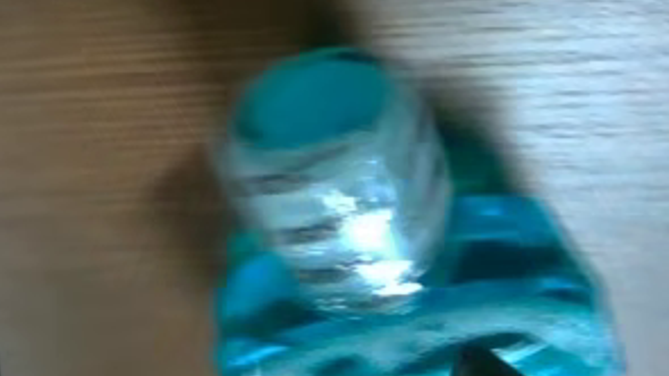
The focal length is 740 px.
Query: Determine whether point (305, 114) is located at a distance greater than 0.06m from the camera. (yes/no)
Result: Yes.
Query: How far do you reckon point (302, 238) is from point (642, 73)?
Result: Around 0.08m.
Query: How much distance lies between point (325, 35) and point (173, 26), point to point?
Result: Straight line: 0.03m.
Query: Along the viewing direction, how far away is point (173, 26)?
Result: The depth is 0.12m.
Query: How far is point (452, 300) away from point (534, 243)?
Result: roughly 0.02m
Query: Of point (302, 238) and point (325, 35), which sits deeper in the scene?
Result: I think point (325, 35).
